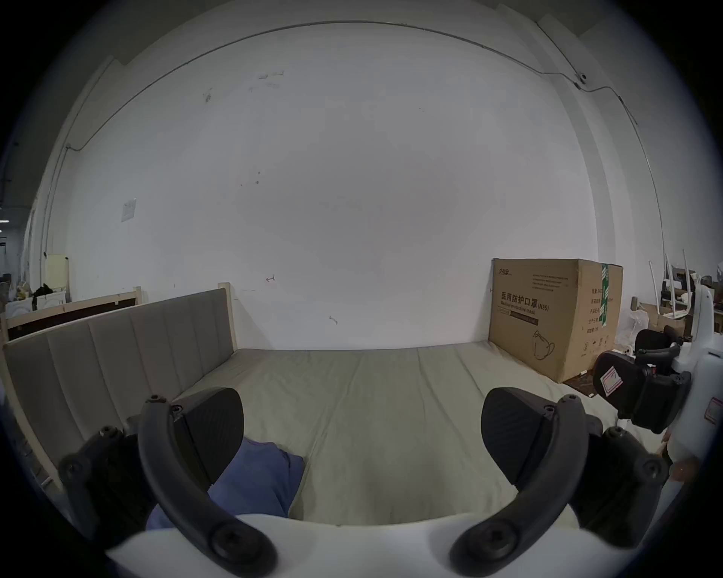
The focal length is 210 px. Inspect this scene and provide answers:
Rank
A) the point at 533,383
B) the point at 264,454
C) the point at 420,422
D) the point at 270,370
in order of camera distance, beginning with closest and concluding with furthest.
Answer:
the point at 264,454 < the point at 420,422 < the point at 533,383 < the point at 270,370

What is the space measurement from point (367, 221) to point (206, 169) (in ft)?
3.50

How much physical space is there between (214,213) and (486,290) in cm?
165.0

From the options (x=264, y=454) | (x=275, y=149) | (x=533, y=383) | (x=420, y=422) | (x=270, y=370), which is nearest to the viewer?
(x=264, y=454)

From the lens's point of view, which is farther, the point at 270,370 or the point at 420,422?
the point at 270,370

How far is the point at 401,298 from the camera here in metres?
1.11

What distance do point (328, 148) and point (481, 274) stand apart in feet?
3.65

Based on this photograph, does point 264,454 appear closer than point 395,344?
Yes

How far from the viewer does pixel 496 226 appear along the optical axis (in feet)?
3.53

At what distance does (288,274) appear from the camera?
107.0 centimetres

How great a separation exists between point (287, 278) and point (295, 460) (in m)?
0.86

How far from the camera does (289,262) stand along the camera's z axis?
1.06 m

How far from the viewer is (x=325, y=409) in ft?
1.97

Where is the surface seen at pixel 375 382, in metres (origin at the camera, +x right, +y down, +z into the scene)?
(0.054, 0.355, 0.773)

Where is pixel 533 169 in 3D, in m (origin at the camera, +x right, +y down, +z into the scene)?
(1.189, -0.842, 1.015)

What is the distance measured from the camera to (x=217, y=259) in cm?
103.3

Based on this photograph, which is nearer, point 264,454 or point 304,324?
point 264,454

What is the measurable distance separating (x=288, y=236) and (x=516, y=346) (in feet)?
4.29

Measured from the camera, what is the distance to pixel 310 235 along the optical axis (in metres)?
1.05

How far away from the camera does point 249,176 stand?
99.3 cm

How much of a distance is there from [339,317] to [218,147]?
1.30 m

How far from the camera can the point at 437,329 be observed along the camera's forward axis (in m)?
1.13

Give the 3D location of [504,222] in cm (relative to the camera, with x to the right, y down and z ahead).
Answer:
(86.0, -41.2, 107.3)
